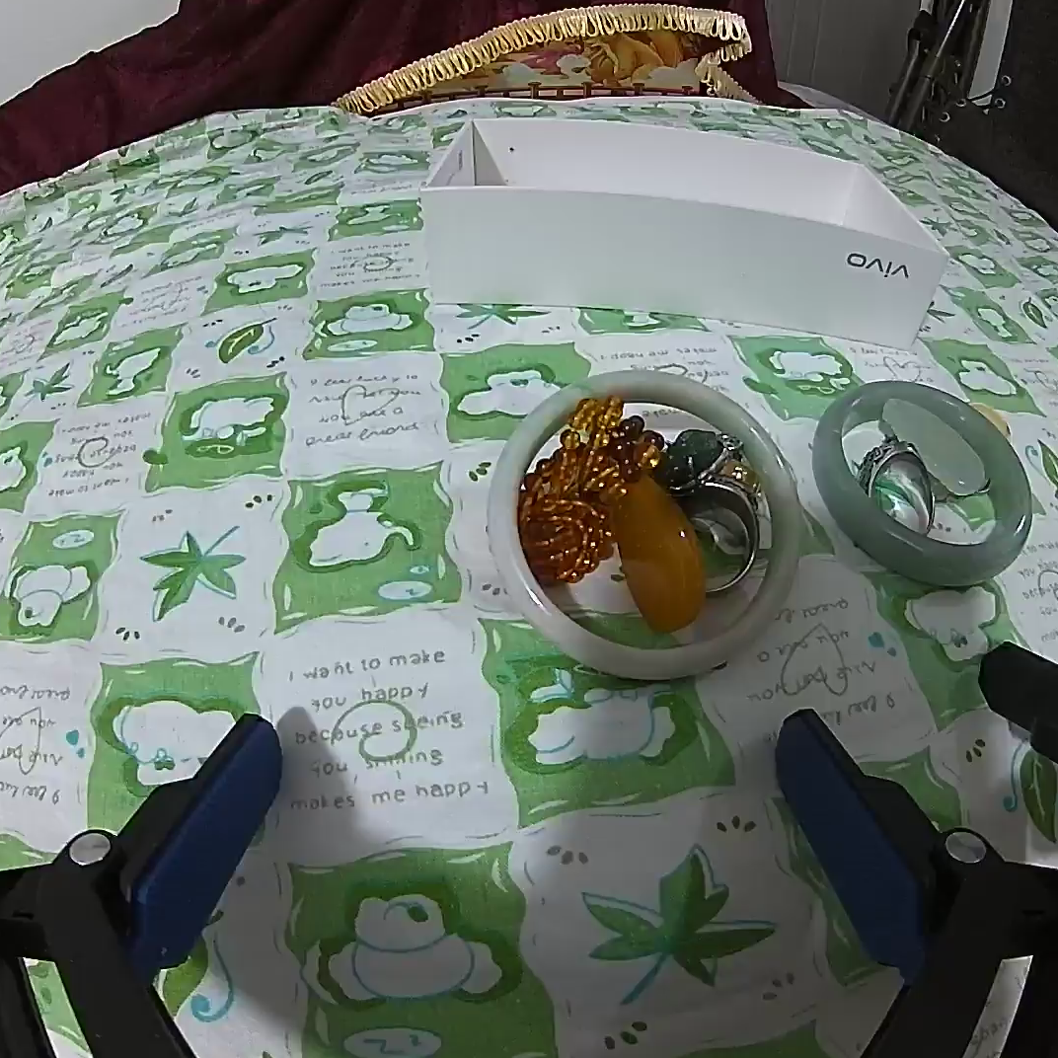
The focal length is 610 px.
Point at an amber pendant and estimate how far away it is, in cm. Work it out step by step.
Pixel: (662, 560)
Endpoints: (638, 474), (679, 628)
Size in the image = √((679 - 638)² + (628 - 474)²) = 159 px
Actual size ≈ 3.3 cm
Depth = focal length × actual size / size in the image = 610 × 3.3 / 159 = 12.7 cm
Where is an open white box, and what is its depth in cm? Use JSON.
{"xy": [677, 244], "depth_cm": 17.6}
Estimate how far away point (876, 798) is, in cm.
7.5
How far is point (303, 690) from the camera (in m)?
0.12
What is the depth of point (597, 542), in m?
0.13
